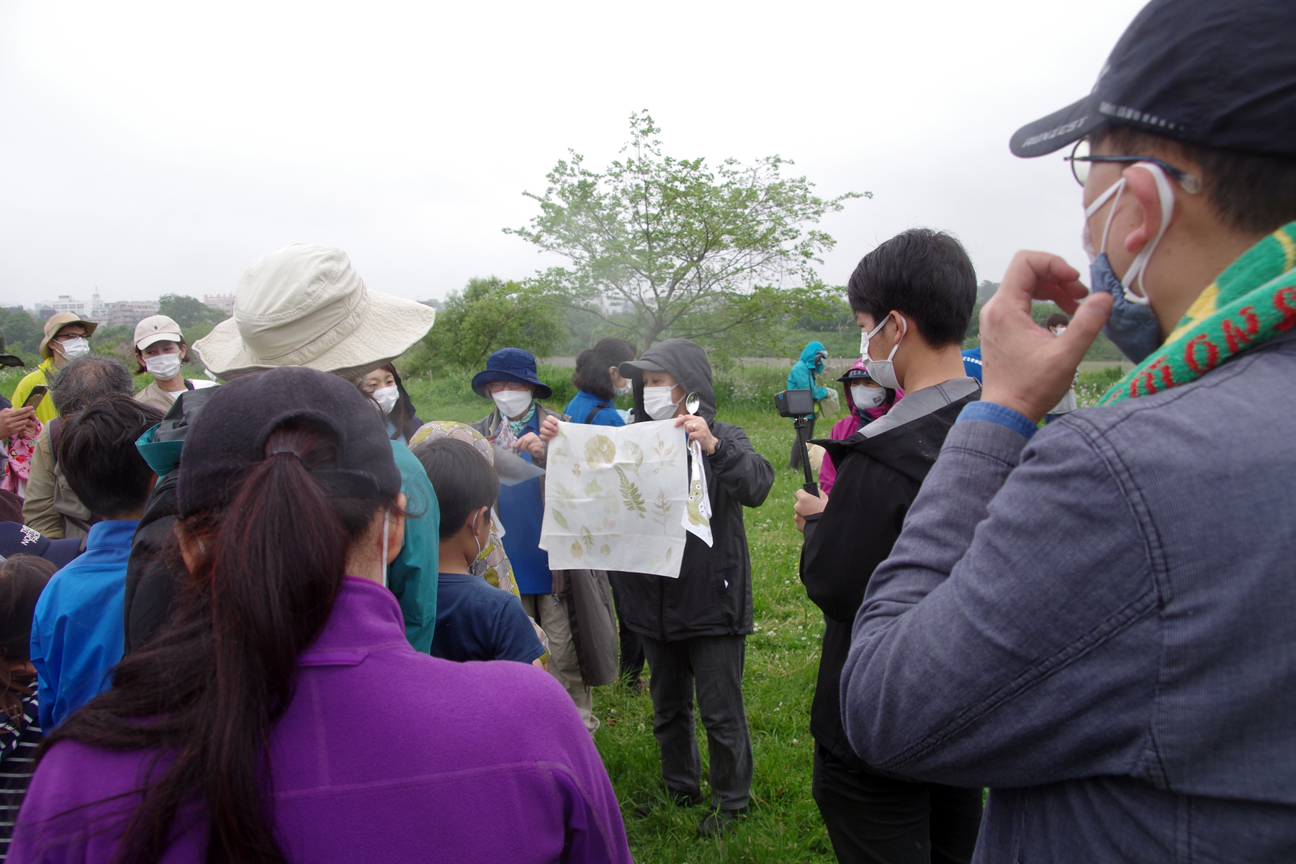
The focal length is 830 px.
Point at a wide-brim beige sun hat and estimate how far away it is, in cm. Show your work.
Location: (310, 319)
Edges: (194, 345), (434, 314)
Span in the image = √((434 − 194)² + (345 − 314)²) = 242 px
True span ≈ 39.8 cm
Depth = focal length × true span ÷ span in the image = 830 × 39.8 ÷ 242 = 136.5 cm
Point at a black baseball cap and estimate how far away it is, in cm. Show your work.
Location: (270, 411)
Edges: (184, 442), (387, 432)
Span in the image = √((387 − 184)² + (442 − 432)²) = 203 px
True span ≈ 20.0 cm
Depth = focal length × true span ÷ span in the image = 830 × 20.0 ÷ 203 = 81.8 cm
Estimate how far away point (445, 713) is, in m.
0.755
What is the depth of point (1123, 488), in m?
0.620
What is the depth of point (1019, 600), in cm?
64.6
